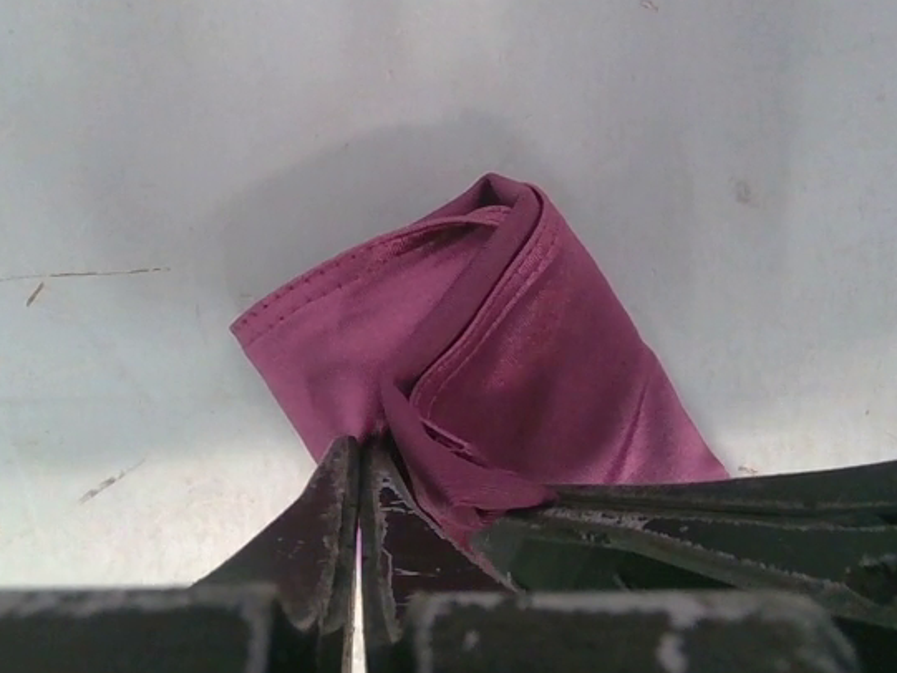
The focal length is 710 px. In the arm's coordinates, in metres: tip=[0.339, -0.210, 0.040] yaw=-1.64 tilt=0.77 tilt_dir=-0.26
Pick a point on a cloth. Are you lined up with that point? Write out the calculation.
Cloth: at (451, 338)
Going straight down, the gripper lands at: (341, 438)
Error right in the image ~ 0.021 m
Error up in the image ~ 0.027 m
Image right, in the arm's axes = (cos(yaw), sin(yaw)) = (cos(-1.64), sin(-1.64)) = (-0.069, -0.998)
Image up, in the arm's axes = (-sin(yaw), cos(yaw)) = (0.998, -0.069)
Move = error right * image right + error up * image up = 0.021 * (-0.069, -0.998) + 0.027 * (0.998, -0.069) = (0.025, -0.023) m
Target = tip + move = (0.339, -0.210) + (0.025, -0.023) = (0.364, -0.233) m
Length of the move = sqrt(0.025**2 + (-0.023)**2) = 0.034 m
Lined up (within 0.02 m)? 0.034 >= 0.02, so no
